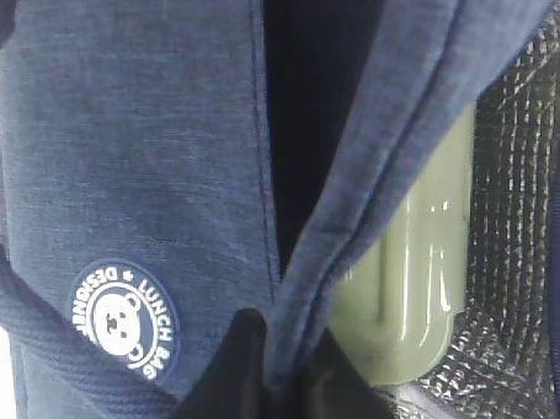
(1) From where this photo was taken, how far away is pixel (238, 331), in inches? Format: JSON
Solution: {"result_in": 4.2}
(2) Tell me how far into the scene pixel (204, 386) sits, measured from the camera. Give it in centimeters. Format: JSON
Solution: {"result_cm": 8.9}
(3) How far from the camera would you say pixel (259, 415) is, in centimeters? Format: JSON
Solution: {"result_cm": 8.5}
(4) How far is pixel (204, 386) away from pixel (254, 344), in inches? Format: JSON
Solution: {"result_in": 0.6}
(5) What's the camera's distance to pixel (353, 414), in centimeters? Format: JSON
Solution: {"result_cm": 8.2}
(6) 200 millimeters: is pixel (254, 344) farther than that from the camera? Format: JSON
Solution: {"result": false}
